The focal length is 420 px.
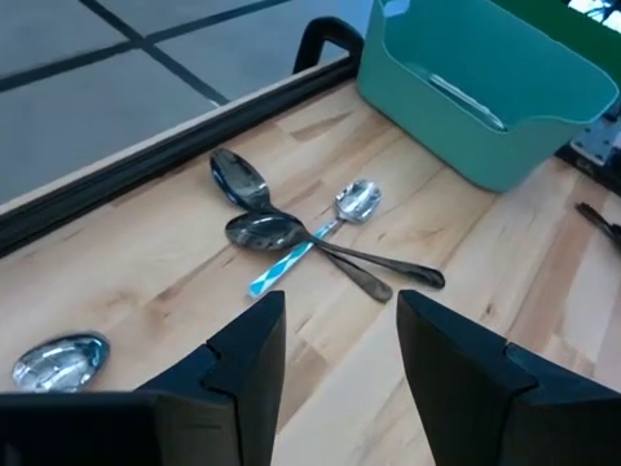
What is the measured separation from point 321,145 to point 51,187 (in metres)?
0.266

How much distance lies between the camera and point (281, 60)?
84.60 inches

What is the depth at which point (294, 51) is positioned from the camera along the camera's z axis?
7.337 feet

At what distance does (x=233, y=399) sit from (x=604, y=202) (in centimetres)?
63.0

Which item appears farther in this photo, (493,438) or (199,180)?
(199,180)

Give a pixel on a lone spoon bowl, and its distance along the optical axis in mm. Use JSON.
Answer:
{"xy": [61, 360], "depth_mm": 260}

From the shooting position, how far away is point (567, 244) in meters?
0.473

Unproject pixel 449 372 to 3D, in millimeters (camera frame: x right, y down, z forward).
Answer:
(25, 26, 77)

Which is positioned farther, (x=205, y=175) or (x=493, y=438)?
(x=205, y=175)

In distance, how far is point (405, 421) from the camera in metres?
0.301

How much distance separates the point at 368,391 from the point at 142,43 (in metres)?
2.066

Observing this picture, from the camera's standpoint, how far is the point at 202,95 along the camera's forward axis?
1800mm

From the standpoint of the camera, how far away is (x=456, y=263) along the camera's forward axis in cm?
41.0

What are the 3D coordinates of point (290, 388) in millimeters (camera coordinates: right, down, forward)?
(-14, 110, 294)

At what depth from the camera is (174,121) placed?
1649mm

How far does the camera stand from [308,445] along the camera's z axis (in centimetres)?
27.4

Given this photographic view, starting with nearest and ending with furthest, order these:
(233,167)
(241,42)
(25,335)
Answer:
(25,335)
(233,167)
(241,42)

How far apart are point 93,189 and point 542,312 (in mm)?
418
